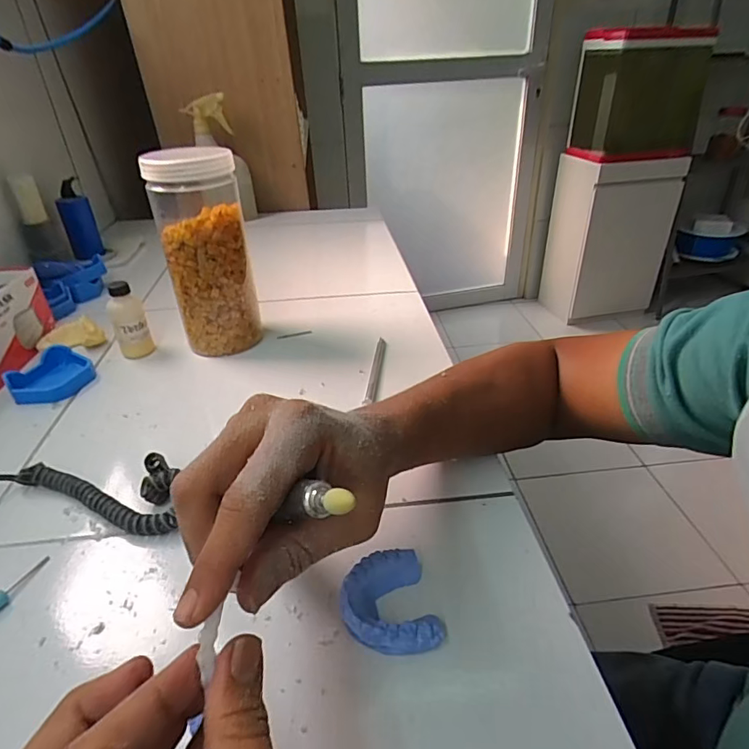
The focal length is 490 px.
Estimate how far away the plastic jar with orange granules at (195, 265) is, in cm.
54.1
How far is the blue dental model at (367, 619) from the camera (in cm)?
29.4
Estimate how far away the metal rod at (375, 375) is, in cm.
52.9
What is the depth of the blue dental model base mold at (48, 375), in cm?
51.8
